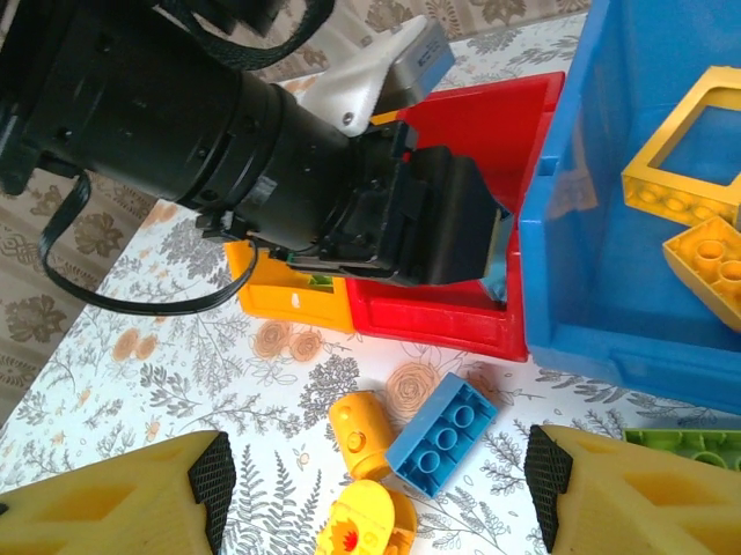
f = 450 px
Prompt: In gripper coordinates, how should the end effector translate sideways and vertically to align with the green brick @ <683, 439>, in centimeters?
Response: 14.1 cm to the right / 8.2 cm down

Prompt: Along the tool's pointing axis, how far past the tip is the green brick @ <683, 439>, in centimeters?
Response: 8.3 cm

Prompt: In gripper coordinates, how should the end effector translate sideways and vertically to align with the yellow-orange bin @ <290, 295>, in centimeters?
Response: 6.4 cm to the left / 8.9 cm down

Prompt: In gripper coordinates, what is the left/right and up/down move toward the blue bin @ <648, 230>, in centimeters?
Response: 17.4 cm to the right / 2.1 cm down

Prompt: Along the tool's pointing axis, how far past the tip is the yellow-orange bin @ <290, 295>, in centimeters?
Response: 24.2 cm

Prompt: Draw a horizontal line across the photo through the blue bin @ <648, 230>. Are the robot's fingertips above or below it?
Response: below

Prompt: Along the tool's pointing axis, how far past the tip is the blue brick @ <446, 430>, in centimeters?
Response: 12.8 cm

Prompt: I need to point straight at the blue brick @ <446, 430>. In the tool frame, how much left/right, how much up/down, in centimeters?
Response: 4.1 cm to the right / 11.8 cm down

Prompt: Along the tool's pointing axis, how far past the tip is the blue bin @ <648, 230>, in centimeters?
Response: 19.7 cm

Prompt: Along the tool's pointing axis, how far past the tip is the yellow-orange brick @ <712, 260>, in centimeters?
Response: 14.5 cm

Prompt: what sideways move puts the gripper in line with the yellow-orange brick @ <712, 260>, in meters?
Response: 0.177 m to the right

